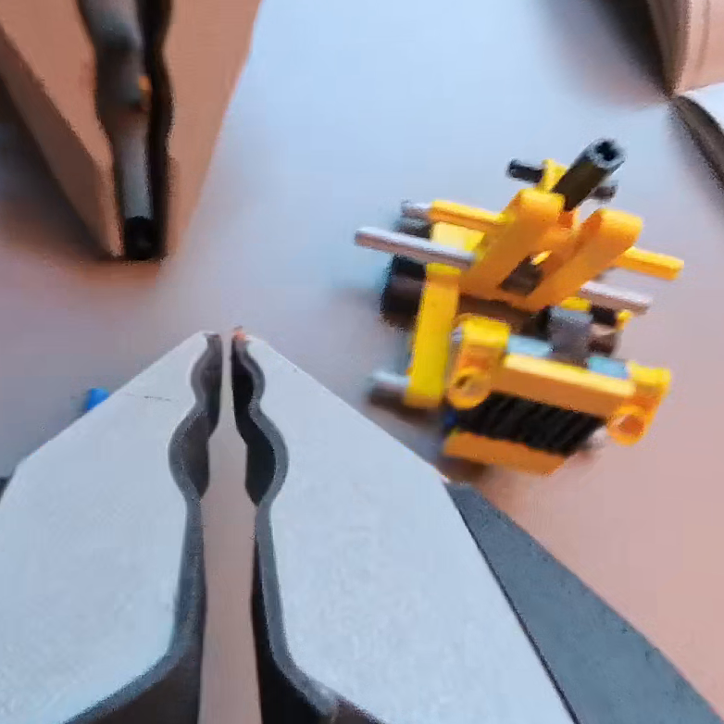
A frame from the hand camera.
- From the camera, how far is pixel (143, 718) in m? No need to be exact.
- The photo places pixel (143, 718) at a depth of 0.06 metres.
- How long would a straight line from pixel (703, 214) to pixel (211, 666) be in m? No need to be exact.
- Straight-line distance, pixel (703, 214) to pixel (211, 666): 0.18 metres.
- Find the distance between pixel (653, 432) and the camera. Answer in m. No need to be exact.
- Pixel (653, 432) is at a depth of 0.20 metres.
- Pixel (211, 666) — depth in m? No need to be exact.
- The distance from the camera to pixel (211, 666) is 0.15 metres.
